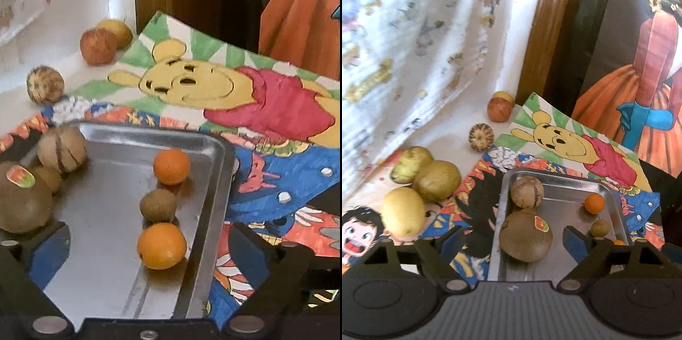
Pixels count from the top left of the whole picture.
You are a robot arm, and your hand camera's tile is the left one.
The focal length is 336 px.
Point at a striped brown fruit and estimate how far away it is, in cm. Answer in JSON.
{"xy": [61, 149], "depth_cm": 30.1}
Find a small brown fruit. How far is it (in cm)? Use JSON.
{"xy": [157, 206], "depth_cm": 25.4}
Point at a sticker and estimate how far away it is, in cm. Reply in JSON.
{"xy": [21, 177], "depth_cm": 24.6}
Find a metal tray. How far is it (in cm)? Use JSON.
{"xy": [217, 162], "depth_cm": 30.7}
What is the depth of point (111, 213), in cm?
27.7
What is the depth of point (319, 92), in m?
0.43
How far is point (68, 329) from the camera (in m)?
0.05
